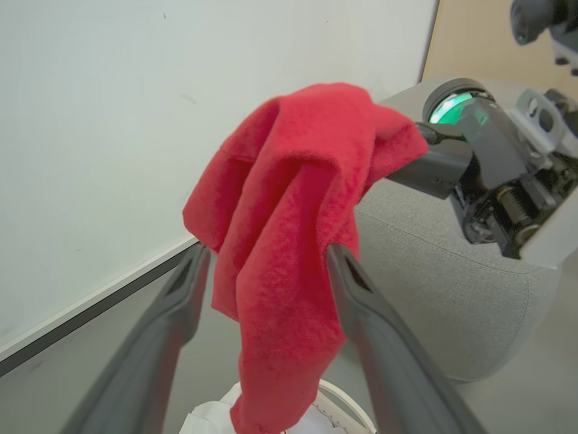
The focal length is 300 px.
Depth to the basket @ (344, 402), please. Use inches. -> 16.7 in.
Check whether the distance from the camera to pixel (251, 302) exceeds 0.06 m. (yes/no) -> Yes.
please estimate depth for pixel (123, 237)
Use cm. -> 67.3 cm.
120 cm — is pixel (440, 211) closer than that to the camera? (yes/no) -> Yes.
